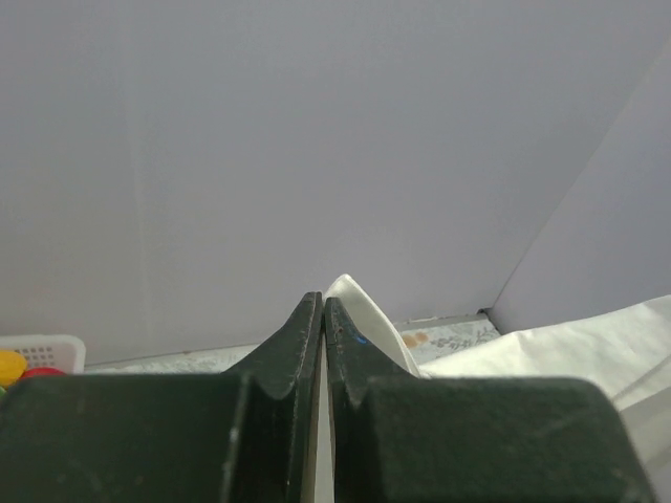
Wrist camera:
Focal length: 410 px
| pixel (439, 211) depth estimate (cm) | 78.1 |
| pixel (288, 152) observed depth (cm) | 60.2 |
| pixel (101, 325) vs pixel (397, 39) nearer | pixel (397, 39) |
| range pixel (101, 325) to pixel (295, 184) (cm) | 40.7 |
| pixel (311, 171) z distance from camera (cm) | 63.5 |
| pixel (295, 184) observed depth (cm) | 64.1 |
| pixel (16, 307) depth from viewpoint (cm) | 61.7 |
